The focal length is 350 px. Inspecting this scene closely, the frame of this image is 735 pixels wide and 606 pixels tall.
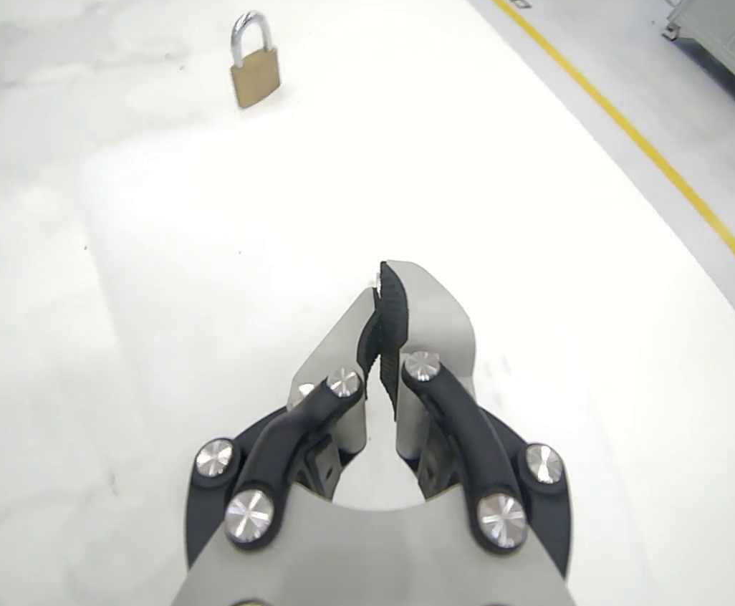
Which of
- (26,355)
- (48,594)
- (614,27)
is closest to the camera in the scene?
(48,594)

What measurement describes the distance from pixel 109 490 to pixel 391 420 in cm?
14.4

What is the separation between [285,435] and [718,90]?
3.175 m

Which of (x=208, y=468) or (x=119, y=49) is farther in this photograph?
(x=119, y=49)

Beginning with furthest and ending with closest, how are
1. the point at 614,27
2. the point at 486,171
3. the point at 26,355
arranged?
the point at 614,27 > the point at 486,171 > the point at 26,355

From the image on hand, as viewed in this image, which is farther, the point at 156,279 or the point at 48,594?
the point at 156,279

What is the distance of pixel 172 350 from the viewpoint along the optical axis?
0.189 metres

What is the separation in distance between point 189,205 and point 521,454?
240mm

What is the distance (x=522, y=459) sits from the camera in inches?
2.85

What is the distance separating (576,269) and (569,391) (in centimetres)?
9.3

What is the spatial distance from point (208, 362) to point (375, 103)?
256mm

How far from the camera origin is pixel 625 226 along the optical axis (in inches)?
10.87

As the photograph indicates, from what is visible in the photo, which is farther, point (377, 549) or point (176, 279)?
point (176, 279)

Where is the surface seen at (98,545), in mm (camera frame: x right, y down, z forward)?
(-124, 113, 151)

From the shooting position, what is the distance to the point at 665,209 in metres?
1.332

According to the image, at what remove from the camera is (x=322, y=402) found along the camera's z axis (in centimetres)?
7.8

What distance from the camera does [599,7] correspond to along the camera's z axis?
82.23 inches

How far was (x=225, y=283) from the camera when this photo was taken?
0.686 feet

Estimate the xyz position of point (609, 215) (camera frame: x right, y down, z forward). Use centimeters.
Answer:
(20.5, -7.4, 27.8)

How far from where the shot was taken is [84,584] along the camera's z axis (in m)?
0.144

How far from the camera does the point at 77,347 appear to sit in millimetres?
183

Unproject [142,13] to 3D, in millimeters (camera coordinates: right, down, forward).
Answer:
(-232, -297, 309)

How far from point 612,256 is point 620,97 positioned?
6.695 feet
